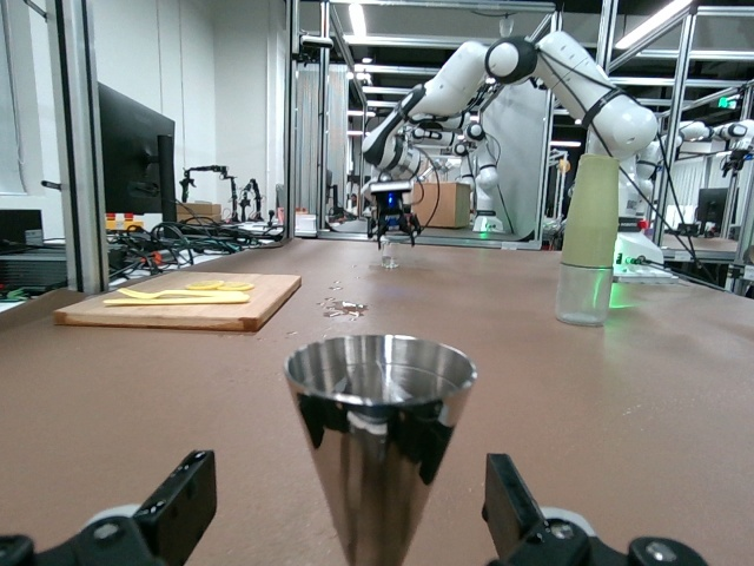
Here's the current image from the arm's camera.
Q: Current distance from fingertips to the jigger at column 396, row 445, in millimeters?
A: 73 mm.
